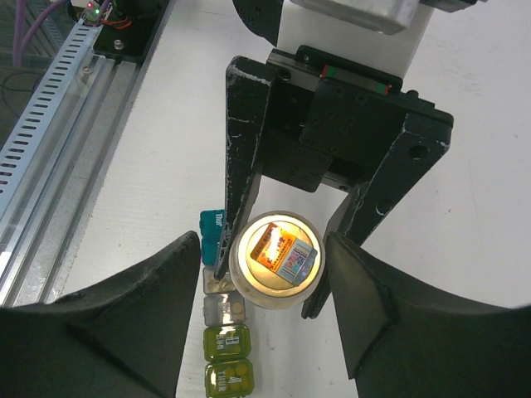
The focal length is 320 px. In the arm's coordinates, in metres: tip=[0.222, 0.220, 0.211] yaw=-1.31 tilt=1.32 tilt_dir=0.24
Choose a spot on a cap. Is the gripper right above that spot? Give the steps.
Cap: at (278, 253)
Spot straight below the gripper: (263, 239)
Gap right in the picture ≈ 0.005 m
Gap up in the picture ≈ -0.009 m
Picture right, in the arm's axes = (cos(yaw), sin(yaw)) = (cos(-1.31), sin(-1.31)) = (0.258, -0.966)
Picture up, in the arm's axes = (-sin(yaw), cos(yaw)) = (0.966, 0.258)
Move = gap right × picture right + gap up × picture up = 0.005 × (0.258, -0.966) + (-0.009) × (0.966, 0.258) = (-0.007, -0.007) m
New position = tip + move = (0.222, 0.220) + (-0.007, -0.007) = (0.215, 0.213) m
Distance to move = √((-0.007)² + (-0.007)²) = 0.010 m
Lined up (within 0.02 m)? 0.010 < 0.02, so yes
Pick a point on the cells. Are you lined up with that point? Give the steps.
Cells: at (225, 311)
Spot straight below the gripper: (263, 239)
Gap right in the picture ≈ -0.022 m
Gap up in the picture ≈ -0.014 m
Picture right, in the arm's axes = (cos(yaw), sin(yaw)) = (cos(-1.31), sin(-1.31)) = (0.258, -0.966)
Picture up, in the arm's axes = (-sin(yaw), cos(yaw)) = (0.966, 0.258)
Move = gap right × picture right + gap up × picture up = -0.022 × (0.258, -0.966) + (-0.014) × (0.966, 0.258) = (-0.019, 0.018) m
New position = tip + move = (0.222, 0.220) + (-0.019, 0.018) = (0.203, 0.238) m
Distance to move = √((-0.019)² + 0.018²) = 0.026 m
Lined up (within 0.02 m)? 0.026 ≥ 0.02, so no
